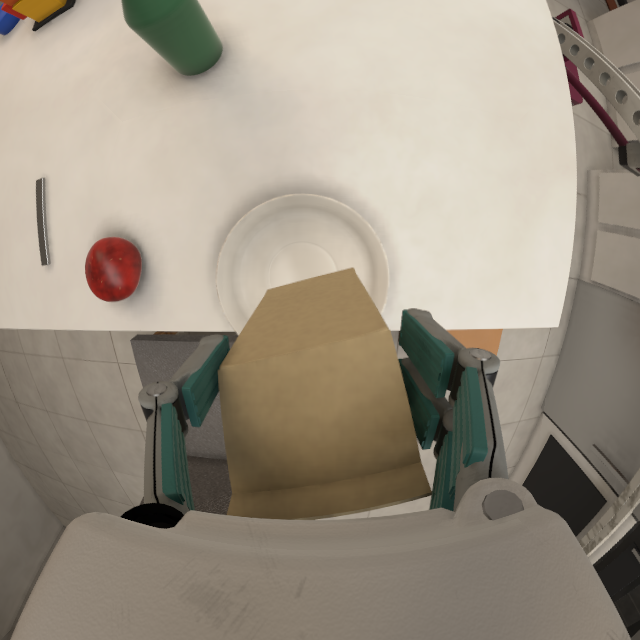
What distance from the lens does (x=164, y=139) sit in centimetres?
29.7

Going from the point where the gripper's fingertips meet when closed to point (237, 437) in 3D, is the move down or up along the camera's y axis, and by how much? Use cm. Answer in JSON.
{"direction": "down", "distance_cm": 2.6}

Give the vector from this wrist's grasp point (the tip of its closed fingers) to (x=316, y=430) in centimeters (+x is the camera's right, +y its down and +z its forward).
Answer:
(0.1, 2.0, -2.7)

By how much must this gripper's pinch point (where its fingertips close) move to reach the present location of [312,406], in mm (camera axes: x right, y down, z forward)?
(0, 12, -23)

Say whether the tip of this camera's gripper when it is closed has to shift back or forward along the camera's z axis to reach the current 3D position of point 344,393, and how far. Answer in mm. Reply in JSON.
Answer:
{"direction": "back", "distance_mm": 24}

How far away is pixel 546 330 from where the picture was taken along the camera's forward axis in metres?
1.232

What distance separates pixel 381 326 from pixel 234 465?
3.15 inches

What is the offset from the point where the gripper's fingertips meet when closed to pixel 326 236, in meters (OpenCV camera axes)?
(0.010, -0.120, 0.212)

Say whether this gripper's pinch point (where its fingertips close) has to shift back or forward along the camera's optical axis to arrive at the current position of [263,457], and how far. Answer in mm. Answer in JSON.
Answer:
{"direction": "back", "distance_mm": 28}

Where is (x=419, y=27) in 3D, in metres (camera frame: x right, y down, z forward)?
(0.139, -0.407, 0.245)

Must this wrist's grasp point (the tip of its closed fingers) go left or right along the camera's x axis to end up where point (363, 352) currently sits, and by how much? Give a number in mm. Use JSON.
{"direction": "right", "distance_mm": 19}

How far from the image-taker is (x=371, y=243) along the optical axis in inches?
12.67

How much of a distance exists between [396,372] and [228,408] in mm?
67

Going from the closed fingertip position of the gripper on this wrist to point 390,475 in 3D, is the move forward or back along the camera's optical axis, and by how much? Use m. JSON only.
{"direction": "back", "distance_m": 0.039}

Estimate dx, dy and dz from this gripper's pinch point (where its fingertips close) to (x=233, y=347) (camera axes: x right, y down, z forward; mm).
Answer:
(-38, -7, 5)

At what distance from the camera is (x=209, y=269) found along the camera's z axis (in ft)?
1.183

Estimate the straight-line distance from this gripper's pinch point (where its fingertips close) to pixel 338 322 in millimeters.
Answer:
22

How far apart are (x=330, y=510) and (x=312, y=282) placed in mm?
165

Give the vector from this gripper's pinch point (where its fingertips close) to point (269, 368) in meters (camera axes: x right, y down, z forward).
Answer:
(-0.017, -0.001, -0.015)

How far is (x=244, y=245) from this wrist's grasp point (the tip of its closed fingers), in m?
0.247
